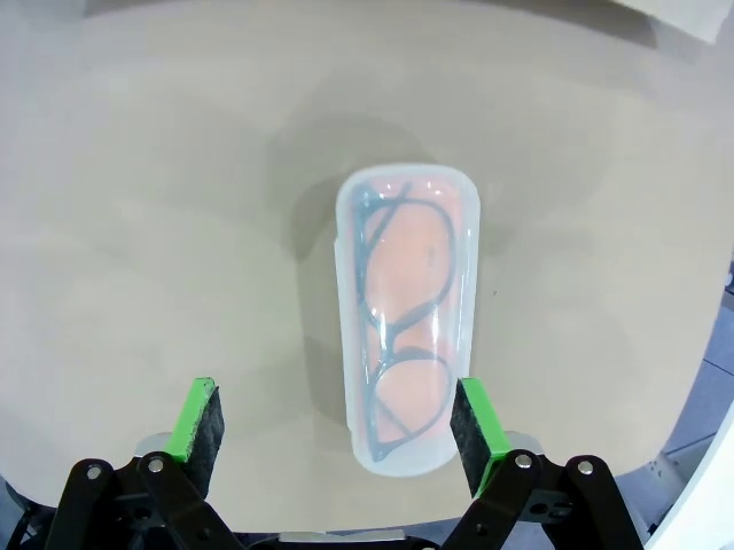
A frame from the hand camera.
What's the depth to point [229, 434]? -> Its depth is about 22 cm.
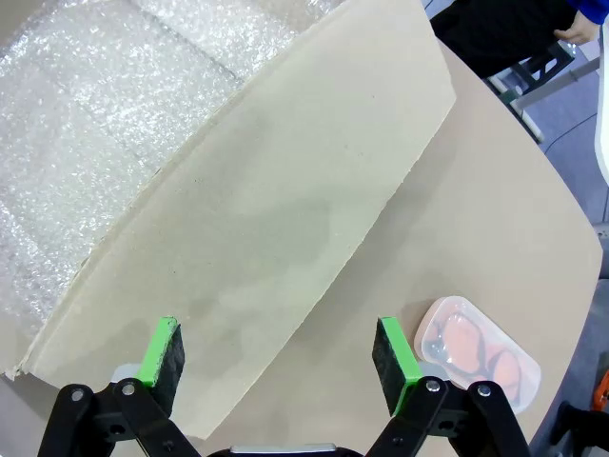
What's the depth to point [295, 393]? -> Its depth is about 24 cm.
